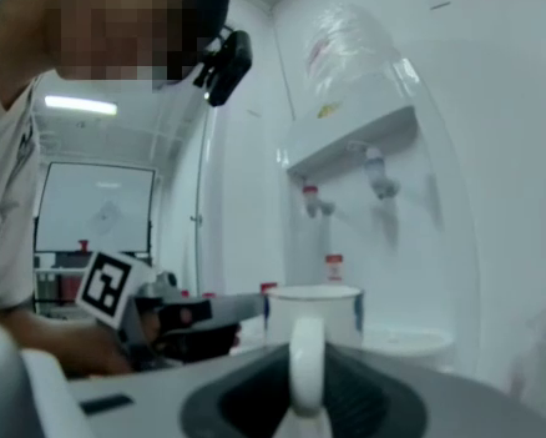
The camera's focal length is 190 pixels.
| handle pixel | column 304, row 367 |
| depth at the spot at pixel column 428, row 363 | 11.8 centimetres |
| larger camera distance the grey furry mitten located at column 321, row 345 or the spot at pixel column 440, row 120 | no grey furry mitten in view |
